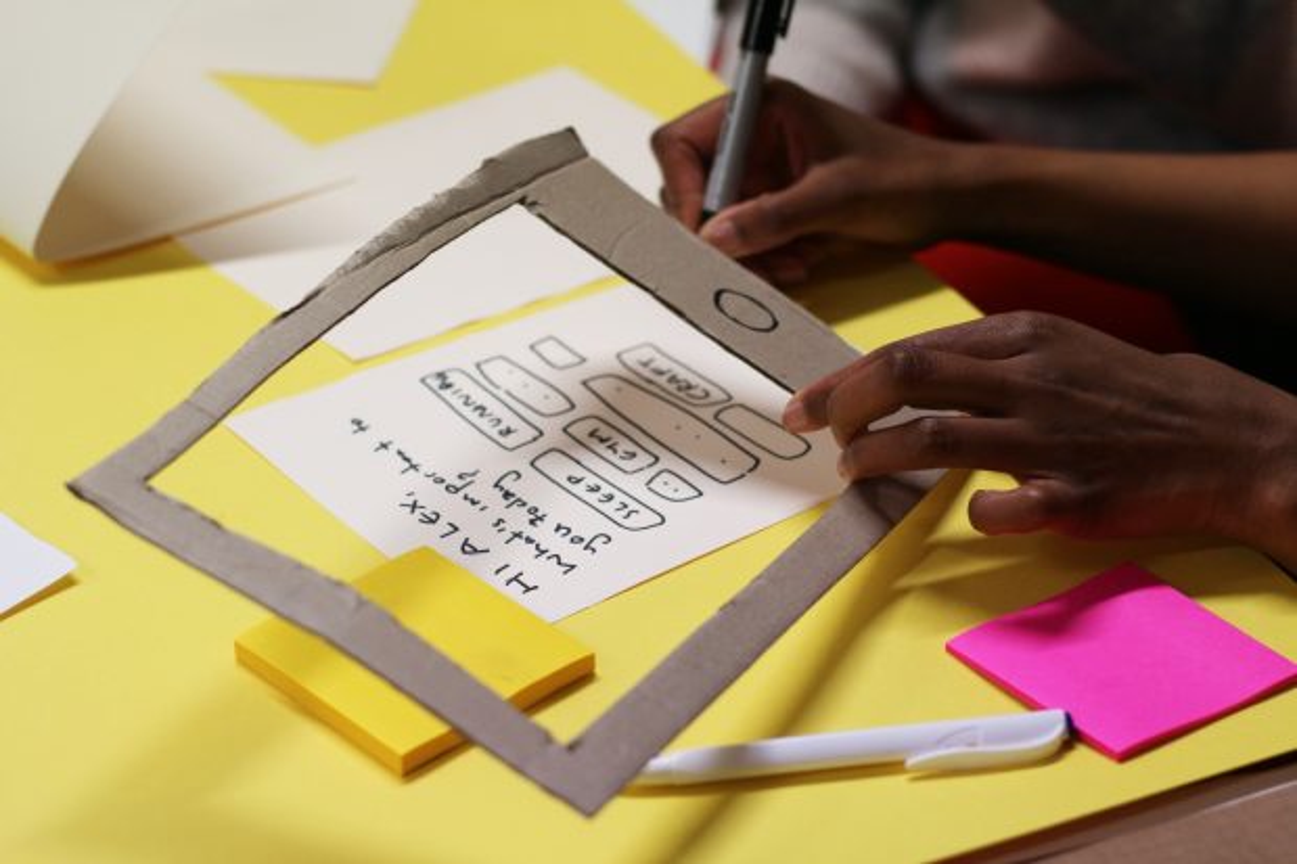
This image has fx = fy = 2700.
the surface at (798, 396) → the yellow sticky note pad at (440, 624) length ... 13cm
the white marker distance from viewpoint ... 68cm
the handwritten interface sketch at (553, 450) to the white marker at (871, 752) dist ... 16cm
